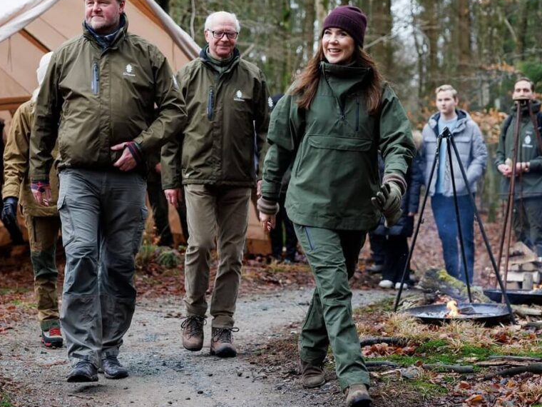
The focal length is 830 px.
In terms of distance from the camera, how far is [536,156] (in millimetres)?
9455

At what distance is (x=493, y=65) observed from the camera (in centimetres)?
2050

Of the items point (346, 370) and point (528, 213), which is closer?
point (346, 370)

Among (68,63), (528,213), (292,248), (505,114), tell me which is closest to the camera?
(68,63)

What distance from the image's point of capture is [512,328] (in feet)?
20.1

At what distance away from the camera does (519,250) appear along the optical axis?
29.3ft

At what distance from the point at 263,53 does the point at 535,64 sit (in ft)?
19.4

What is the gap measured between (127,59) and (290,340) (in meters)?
2.46

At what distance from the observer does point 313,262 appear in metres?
4.37

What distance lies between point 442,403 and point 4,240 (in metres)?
10.2

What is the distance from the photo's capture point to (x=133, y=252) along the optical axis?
16.5 ft

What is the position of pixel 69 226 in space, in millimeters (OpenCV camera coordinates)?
(-1161, 133, 4811)

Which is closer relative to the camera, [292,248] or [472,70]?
[292,248]

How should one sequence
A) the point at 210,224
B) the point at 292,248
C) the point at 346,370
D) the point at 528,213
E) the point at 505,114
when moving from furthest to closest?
the point at 505,114, the point at 292,248, the point at 528,213, the point at 210,224, the point at 346,370

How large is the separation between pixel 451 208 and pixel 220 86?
4.14 metres

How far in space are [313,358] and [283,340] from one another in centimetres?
146

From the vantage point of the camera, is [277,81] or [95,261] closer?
[95,261]

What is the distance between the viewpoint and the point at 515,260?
884 centimetres

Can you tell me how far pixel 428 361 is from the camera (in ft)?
17.0

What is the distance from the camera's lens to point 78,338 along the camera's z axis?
15.6ft

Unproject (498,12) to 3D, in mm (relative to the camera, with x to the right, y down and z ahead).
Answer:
(6644, -5583, 23859)

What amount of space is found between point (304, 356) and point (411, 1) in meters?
21.6

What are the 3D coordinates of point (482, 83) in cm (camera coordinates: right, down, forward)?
(549, -310, 2119)
